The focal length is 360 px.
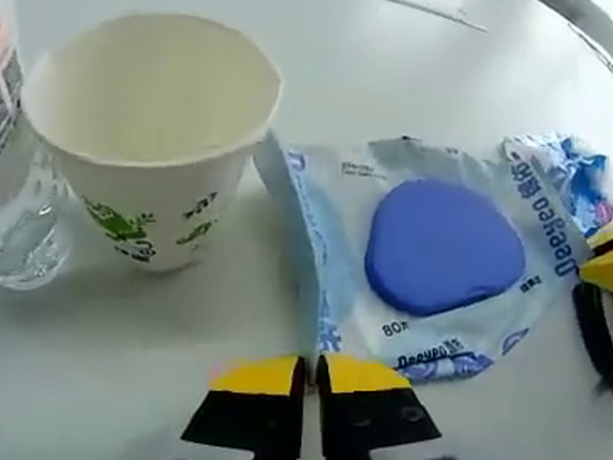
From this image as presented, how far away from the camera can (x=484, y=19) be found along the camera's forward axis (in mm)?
446

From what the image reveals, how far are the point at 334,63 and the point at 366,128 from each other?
6.8 cm

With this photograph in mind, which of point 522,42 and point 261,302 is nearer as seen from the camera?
point 261,302

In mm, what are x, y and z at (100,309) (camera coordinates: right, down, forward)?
(-81, 33, 122)

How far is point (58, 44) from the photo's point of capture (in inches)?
6.98

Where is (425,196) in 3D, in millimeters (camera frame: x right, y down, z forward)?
(60, -16, 171)

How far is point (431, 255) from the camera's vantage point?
15.6 centimetres

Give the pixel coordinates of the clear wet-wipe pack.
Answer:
(437,253)

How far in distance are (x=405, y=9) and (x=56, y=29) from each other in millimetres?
365

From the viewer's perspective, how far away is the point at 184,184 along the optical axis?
3.20 inches

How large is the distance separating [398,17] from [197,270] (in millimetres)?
340

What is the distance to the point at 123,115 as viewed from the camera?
0.103 metres

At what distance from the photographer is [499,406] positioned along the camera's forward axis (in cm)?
14.7

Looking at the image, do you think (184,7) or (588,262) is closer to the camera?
(588,262)

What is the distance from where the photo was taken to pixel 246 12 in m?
0.248

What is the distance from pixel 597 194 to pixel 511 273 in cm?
20.3

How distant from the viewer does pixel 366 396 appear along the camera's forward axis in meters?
0.088

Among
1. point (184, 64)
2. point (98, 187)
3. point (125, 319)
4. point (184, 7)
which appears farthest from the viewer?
point (184, 7)
